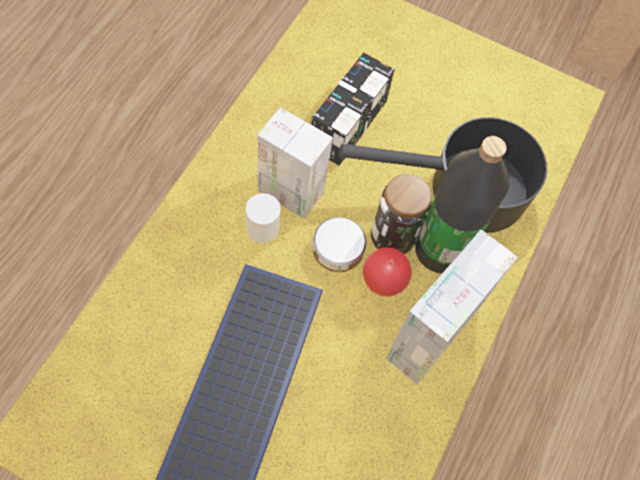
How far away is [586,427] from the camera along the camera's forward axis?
6.426 feet

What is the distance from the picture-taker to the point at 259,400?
1.099 metres

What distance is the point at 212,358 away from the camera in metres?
1.117

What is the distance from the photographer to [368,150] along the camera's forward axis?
3.853 ft

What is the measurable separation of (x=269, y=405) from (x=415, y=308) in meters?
0.277

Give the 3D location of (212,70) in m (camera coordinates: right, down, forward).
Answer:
(-0.336, -0.529, 2.363)

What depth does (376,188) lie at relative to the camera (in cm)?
128.2

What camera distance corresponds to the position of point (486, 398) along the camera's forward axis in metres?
1.973

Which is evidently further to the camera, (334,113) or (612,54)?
(612,54)

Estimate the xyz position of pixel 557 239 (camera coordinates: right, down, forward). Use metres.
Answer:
(0.688, -0.001, 2.192)

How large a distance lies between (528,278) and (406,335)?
1.196m

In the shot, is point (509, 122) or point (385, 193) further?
point (509, 122)

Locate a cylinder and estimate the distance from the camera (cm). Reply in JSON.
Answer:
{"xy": [263, 218], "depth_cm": 116.5}

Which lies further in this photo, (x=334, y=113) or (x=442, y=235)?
(x=334, y=113)

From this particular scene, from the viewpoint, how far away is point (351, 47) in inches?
55.50

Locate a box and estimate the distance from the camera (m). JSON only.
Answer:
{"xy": [293, 162], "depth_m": 1.116}

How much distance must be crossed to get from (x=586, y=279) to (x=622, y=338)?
7.40 inches

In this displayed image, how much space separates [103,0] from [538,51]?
143.0 cm

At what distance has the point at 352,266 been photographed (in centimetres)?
119.9
